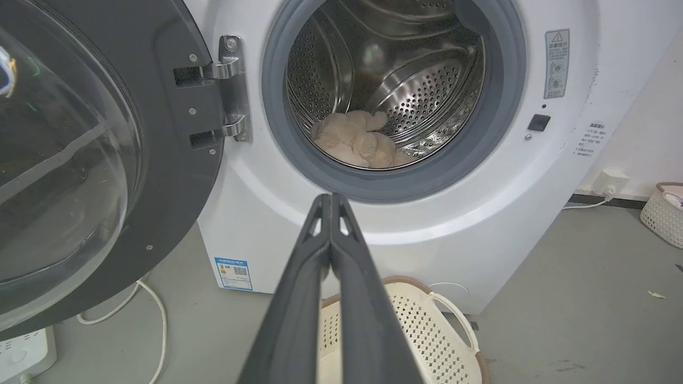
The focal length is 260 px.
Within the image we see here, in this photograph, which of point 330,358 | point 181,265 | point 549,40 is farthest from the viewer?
point 181,265

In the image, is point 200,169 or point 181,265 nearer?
point 200,169

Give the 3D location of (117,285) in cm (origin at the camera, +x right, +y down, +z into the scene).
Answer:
(-29.2, 13.3, 34.0)

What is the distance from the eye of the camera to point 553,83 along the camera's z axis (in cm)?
31.5

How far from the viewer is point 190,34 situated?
260 millimetres

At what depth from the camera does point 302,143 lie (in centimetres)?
41.5

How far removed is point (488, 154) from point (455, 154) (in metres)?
0.047

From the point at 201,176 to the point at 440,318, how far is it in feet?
1.550

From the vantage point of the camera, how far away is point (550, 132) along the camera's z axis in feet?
1.146

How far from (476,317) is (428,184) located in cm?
42.7

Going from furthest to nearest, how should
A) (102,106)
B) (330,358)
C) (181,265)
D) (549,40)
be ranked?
(181,265) > (330,358) > (549,40) > (102,106)

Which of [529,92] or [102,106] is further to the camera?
[529,92]

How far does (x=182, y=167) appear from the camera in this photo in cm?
32.0

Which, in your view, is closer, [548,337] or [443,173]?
[443,173]

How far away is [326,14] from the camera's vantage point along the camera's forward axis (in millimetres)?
594

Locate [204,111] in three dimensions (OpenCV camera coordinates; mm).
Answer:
(-155, -87, 305)

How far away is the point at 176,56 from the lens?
0.261 meters

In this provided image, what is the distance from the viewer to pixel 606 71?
284 mm

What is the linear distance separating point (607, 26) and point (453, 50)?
0.420 m

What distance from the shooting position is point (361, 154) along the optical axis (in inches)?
21.95

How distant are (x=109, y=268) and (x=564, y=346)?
2.938ft

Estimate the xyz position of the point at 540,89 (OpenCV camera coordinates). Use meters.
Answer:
(0.260, -0.124, 0.321)

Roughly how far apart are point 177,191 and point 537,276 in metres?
0.910
